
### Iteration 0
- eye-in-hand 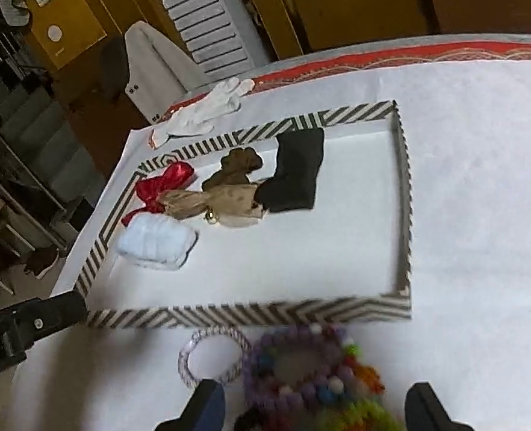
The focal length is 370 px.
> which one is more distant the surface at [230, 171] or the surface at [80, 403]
The surface at [230, 171]
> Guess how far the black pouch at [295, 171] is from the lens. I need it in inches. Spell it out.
Thirteen inches
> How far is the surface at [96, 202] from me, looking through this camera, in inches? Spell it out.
Ninety-two inches

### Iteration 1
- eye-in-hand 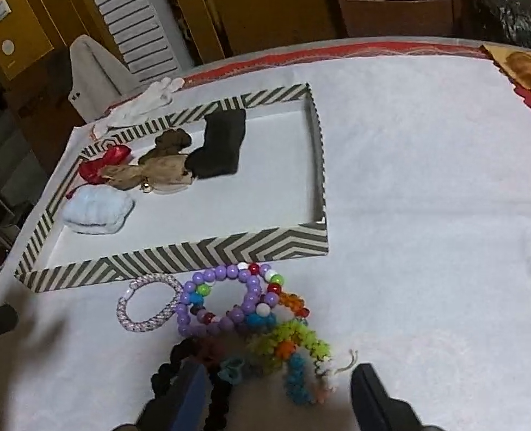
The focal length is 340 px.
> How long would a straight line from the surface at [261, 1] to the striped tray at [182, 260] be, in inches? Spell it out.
Thirty-seven inches
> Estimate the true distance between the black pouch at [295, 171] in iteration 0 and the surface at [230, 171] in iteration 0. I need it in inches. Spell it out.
Three inches

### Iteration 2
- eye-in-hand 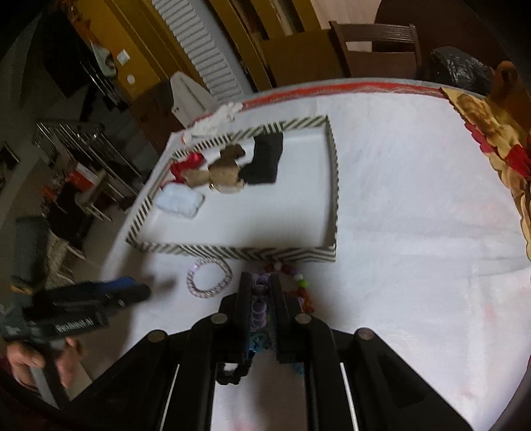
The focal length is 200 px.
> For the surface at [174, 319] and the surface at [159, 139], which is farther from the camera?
The surface at [159, 139]
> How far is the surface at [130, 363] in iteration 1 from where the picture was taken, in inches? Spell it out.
Nine inches
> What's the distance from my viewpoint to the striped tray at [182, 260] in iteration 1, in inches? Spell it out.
Ten inches
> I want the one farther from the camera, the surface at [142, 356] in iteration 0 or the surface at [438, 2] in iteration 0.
The surface at [438, 2] in iteration 0
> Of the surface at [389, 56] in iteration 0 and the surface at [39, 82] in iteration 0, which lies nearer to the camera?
The surface at [389, 56] in iteration 0
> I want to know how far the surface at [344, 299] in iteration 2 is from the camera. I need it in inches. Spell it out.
Seven inches
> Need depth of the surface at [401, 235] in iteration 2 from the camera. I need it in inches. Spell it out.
Seven inches
